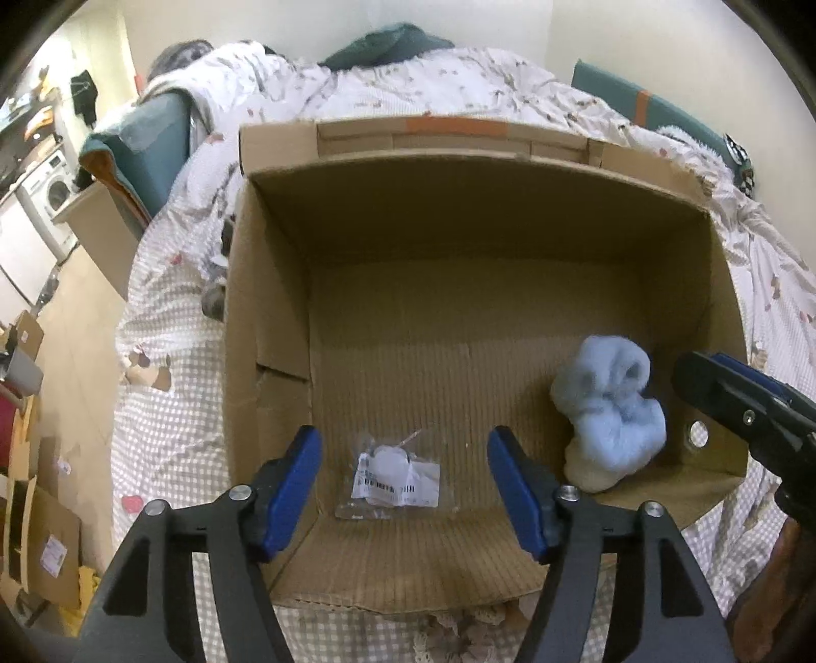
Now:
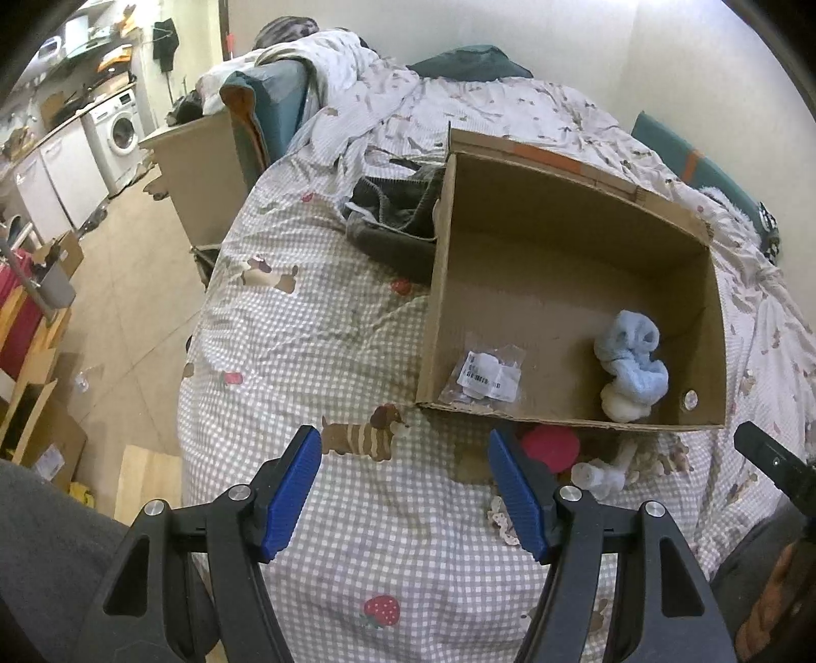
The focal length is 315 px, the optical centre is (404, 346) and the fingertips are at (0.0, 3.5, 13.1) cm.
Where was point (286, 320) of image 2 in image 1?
[166, 428]
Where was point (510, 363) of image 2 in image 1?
[424, 458]
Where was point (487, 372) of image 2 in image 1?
[390, 479]
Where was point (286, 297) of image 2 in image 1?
[164, 398]
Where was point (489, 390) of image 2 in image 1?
[400, 498]
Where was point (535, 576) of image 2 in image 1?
out of view
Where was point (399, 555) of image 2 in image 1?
out of view
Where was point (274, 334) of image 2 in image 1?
[157, 449]
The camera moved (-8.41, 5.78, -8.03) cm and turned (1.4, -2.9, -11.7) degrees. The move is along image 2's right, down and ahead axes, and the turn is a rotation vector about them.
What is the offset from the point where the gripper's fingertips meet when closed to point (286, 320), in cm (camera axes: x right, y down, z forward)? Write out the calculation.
Same point in image 1: (166, 428)
Lens distortion: too large to triangulate
Depth ≈ 28.9 cm
Right of the camera ≈ -11.4 cm
Down from the camera ≈ -2.6 cm
From the fingertips = (right, down, depth) - fingertips = (-11.4, -2.6, 28.9) - (0.0, 3.5, 13.1) = (-11.4, -6.1, 15.8) cm
Would the fingertips close on that exact spot? no
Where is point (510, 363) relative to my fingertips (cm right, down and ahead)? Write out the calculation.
Same point in image 1: (424, 458)
Lens distortion: small
Corrected for the turn = (424, 458) rotated by (-1.4, 2.9, 11.7) degrees = (416, 470)
Shift in y = 470 - 363 = 107 px
Pixels from centre = 470 - 346 = 124 px
Depth = (focal length * move down - pixels from centre * move ahead) / shift = (315 * 5.78 - 124 * (-8.03)) / 107 = (1820.7 - (-995.72)) / 107 = 2816.42 / 107 = 26.3 cm
Right of the camera ≈ 9.3 cm
Down from the camera ≈ 1.5 cm
From the fingertips = (right, down, depth) - fingertips = (9.3, 1.5, 26.3) - (0.0, 3.5, 13.1) = (9.3, -2.0, 13.2) cm
Would the fingertips close on that exact spot? no
